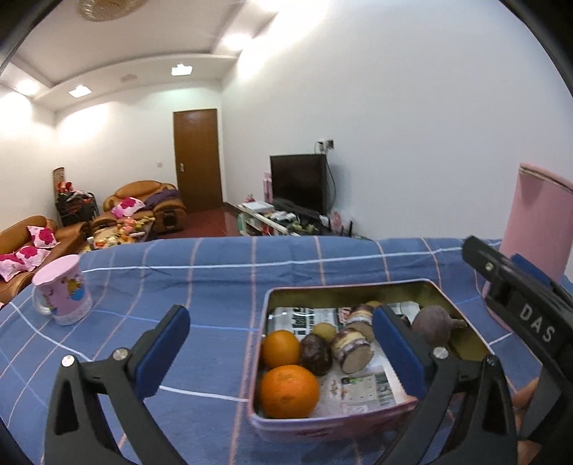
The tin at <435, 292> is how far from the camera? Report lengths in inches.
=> 8 inches
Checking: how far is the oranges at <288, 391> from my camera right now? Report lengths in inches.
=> 5 inches
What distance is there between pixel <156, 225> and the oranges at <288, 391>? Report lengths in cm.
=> 326 centimetres
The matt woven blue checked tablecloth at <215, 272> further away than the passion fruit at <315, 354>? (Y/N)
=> Y
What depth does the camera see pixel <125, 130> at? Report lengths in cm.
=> 293 centimetres
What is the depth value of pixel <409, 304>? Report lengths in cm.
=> 24 centimetres
